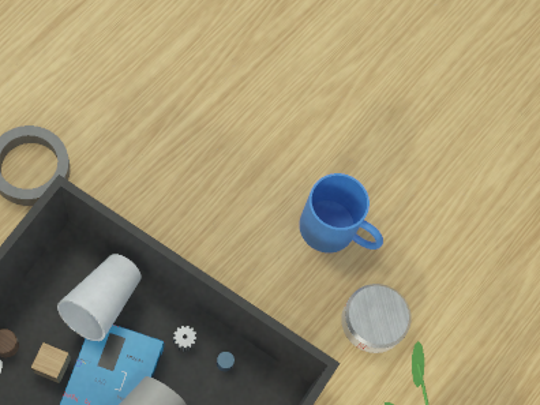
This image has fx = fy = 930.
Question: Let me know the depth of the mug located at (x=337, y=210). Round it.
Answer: Around 126 centimetres

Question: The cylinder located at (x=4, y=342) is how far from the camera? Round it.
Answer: Around 112 centimetres

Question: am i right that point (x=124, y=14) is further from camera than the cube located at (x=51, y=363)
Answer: Yep

